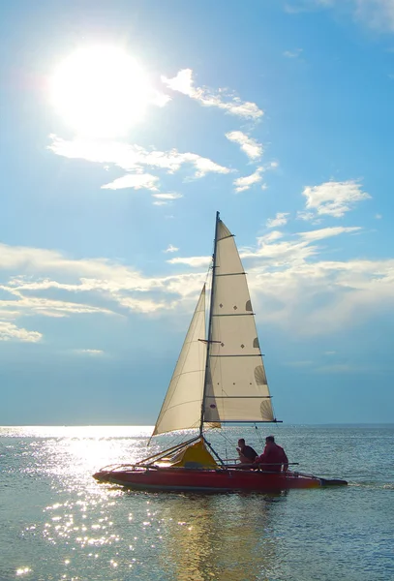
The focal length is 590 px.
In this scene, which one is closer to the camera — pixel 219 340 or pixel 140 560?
pixel 140 560

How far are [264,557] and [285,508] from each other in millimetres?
9497

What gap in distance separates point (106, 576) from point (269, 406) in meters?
17.4

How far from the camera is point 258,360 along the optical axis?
3419cm

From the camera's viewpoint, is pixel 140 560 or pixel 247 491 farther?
pixel 247 491

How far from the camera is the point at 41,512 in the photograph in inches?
1145

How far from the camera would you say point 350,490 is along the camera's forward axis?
36688mm

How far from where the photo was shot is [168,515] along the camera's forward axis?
2683cm

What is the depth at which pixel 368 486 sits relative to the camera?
1548 inches

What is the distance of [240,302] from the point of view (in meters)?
34.6

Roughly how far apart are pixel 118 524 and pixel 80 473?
28403 millimetres

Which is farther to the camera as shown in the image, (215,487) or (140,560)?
(215,487)

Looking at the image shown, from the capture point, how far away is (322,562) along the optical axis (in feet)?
64.1

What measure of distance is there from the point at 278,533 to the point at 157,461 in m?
12.3

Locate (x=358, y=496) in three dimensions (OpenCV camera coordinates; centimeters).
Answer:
(941, 1197, 3428)

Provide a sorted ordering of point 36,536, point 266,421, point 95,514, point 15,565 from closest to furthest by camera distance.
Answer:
1. point 15,565
2. point 36,536
3. point 95,514
4. point 266,421

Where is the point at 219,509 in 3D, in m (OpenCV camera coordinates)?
(1.07, 10.51, 28.23)

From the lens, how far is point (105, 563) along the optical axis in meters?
19.3

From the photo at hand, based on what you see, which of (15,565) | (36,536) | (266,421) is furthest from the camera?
(266,421)

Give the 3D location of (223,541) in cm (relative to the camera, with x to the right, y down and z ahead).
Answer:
(97, 931, 2184)

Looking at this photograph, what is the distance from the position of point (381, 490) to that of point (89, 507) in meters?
18.8

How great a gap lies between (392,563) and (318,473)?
32512 millimetres

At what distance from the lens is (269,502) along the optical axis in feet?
101
